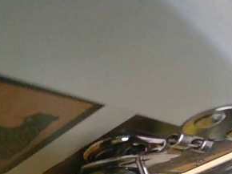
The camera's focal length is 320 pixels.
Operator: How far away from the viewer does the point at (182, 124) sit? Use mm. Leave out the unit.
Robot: 68
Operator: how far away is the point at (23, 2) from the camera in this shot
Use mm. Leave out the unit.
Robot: 33
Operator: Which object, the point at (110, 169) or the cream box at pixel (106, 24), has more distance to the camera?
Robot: point at (110, 169)
